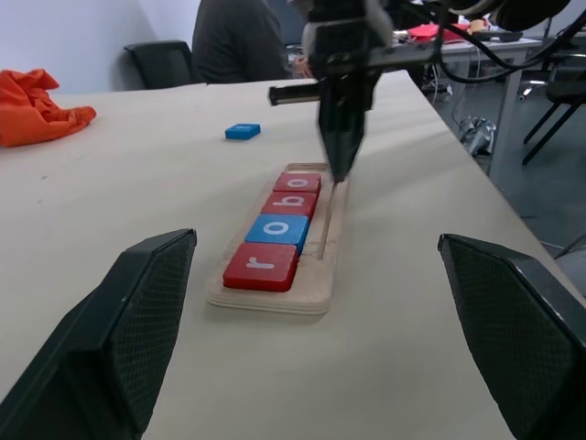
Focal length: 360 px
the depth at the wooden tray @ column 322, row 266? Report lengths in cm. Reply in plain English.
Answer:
Approximately 16.8cm.
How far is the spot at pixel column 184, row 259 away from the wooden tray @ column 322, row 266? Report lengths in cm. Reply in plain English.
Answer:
Around 8.8cm, point to point.
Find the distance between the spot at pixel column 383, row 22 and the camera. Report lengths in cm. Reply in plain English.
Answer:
The camera is 20.4cm from the spot at pixel column 383, row 22.
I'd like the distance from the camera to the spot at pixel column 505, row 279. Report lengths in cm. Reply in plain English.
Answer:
It's roughly 7.1cm from the lens.
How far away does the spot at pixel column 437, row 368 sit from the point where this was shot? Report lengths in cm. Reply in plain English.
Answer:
Depth: 11.3cm.
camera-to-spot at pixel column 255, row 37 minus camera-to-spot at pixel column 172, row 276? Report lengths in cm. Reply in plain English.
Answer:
My estimate is 95.0cm.
